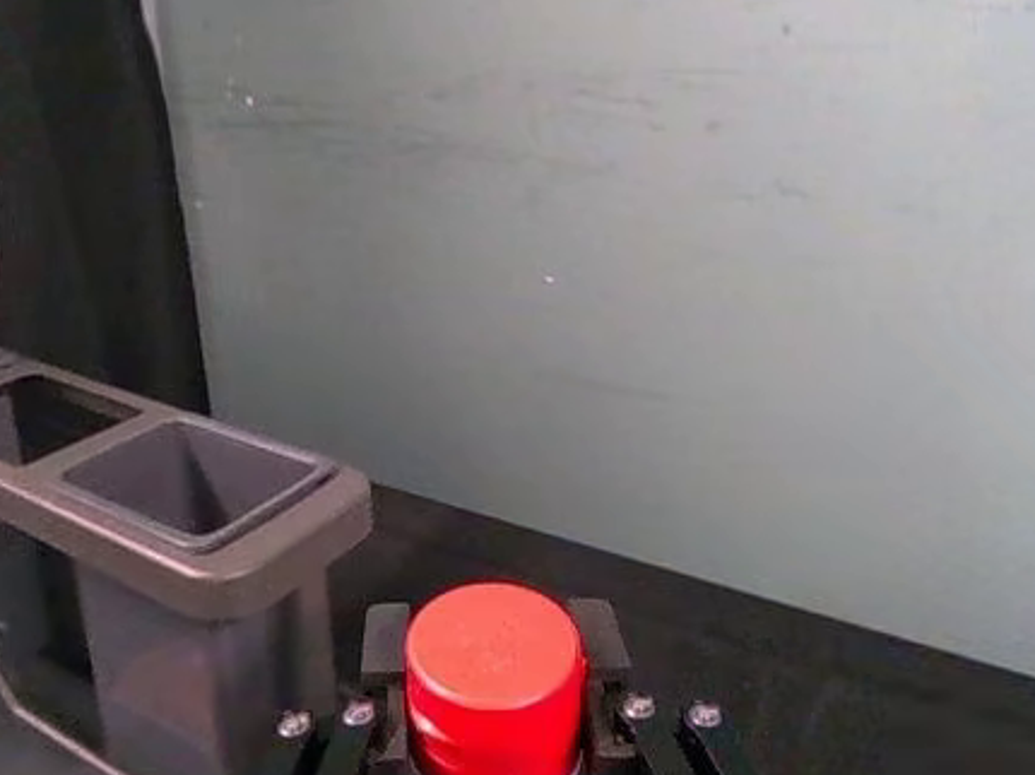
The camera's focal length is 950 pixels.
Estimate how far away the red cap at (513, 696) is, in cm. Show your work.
Physical size ≈ 2.5 cm
Opposite edges: (407, 696), (581, 696)
Apparent size = 581 - 407 = 174 px
Depth = focal length × physical size / apparent size = 950 × 2.5 / 174 = 13.6 cm
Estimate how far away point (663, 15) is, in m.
0.697
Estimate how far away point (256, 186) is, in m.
0.958
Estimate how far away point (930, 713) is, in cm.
37.9
